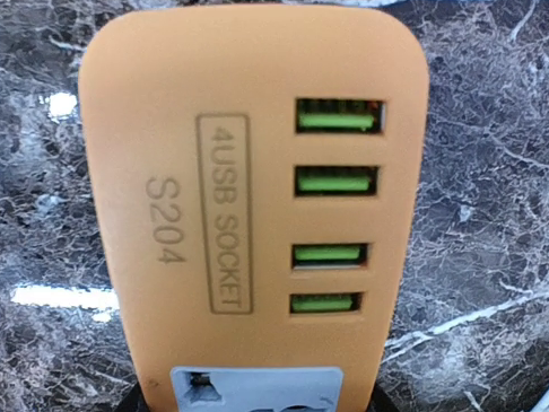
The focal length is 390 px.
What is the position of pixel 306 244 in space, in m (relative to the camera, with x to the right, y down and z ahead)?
(0.005, 0.006, 0.063)

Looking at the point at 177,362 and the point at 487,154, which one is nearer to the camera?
the point at 177,362

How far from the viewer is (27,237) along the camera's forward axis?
176 mm

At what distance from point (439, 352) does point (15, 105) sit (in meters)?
0.254

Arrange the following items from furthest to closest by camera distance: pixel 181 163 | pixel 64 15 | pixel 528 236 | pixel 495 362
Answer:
pixel 495 362
pixel 528 236
pixel 64 15
pixel 181 163

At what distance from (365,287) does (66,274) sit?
17.2 centimetres

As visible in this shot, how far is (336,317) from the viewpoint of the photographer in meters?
0.066

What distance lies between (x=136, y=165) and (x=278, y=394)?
0.053 metres

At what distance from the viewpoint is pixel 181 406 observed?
0.248ft

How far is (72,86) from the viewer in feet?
0.506

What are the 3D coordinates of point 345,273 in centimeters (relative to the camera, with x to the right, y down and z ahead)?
(1.2, 1.1, 6.3)

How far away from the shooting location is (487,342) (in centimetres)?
18.6

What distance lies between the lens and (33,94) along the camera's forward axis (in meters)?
0.155

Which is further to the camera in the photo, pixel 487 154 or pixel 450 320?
pixel 450 320

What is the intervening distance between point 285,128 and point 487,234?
15.6 centimetres

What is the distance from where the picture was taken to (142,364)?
0.234ft

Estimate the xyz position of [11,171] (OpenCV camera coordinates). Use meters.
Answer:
(-0.134, -0.017, 0.166)

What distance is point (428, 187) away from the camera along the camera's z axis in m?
0.163

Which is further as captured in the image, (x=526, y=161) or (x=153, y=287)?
(x=526, y=161)

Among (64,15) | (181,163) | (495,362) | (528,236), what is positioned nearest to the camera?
(181,163)

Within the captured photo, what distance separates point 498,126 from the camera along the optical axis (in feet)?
0.508

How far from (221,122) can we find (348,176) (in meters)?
0.021
